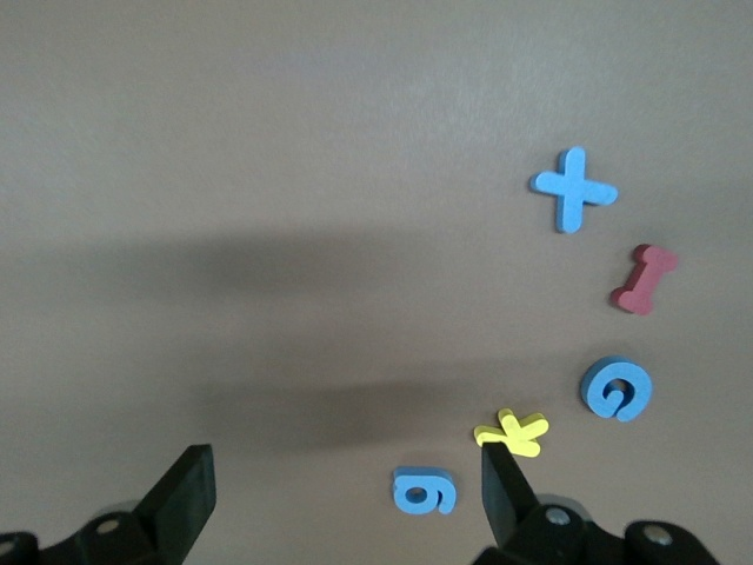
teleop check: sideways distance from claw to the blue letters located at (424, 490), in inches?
That's 1.4in to the right.
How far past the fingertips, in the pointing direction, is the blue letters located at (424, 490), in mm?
That'd be 74mm.
